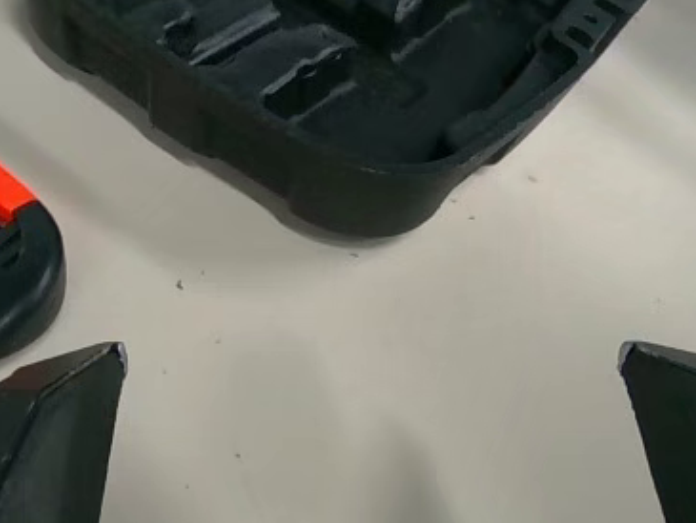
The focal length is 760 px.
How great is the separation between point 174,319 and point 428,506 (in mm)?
64

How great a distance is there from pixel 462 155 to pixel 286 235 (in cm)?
4.5

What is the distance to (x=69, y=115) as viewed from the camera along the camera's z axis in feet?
0.596

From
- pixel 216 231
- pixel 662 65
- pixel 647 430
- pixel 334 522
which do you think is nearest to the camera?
pixel 647 430

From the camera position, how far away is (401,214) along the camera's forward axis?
0.590 ft

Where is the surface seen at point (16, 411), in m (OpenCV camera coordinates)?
(-0.033, 0.015, 0.072)

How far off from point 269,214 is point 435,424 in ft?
0.208

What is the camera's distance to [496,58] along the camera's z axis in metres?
0.233

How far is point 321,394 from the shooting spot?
0.153m

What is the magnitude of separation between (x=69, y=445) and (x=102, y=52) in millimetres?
129

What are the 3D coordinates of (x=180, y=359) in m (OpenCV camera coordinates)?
(-0.034, 0.020, 0.149)

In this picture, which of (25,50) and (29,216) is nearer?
(29,216)

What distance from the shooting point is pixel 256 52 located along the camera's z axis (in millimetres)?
193

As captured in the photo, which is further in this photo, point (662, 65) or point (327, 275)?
point (662, 65)

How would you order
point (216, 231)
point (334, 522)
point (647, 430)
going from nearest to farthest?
point (647, 430), point (334, 522), point (216, 231)

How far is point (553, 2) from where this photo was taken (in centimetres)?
26.1

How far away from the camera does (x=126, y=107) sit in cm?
19.0

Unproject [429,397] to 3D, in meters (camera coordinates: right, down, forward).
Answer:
(0.017, 0.029, 0.160)

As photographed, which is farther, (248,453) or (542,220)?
(542,220)

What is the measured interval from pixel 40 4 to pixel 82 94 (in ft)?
0.074

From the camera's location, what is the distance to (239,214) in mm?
178

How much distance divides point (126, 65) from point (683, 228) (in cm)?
16.2

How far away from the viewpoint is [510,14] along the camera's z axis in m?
0.256
